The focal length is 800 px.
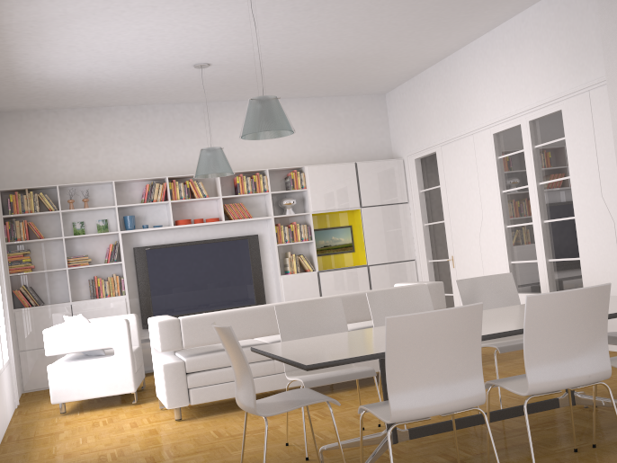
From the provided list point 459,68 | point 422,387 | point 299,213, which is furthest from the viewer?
point 299,213

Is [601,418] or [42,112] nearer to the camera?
[601,418]

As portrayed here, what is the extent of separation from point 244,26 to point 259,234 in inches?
153

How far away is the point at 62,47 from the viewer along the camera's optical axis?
7.86m

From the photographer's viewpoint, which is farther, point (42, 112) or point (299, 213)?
point (299, 213)

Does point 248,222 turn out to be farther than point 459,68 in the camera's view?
Yes

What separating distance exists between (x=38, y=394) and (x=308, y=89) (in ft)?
17.0

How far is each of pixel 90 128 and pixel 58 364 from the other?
12.9ft

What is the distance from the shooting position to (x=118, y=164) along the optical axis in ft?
35.2

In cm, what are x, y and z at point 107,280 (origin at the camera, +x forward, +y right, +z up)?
(1050, -259, -63)

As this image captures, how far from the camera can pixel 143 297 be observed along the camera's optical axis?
1053 cm

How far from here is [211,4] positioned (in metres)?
7.02

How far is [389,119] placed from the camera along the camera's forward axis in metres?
11.8

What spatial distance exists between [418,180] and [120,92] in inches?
162

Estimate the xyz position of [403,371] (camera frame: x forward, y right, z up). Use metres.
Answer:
(3.47, 0.42, -0.61)

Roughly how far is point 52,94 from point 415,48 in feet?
14.2

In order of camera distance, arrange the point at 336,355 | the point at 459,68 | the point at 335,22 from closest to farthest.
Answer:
1. the point at 336,355
2. the point at 335,22
3. the point at 459,68

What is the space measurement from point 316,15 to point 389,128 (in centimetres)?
438

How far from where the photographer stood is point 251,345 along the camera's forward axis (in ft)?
22.7

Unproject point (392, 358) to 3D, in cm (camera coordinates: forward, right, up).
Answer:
(345, 37, -55)

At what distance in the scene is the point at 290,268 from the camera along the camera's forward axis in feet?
35.9

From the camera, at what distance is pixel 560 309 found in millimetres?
3640

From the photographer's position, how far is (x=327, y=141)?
456 inches
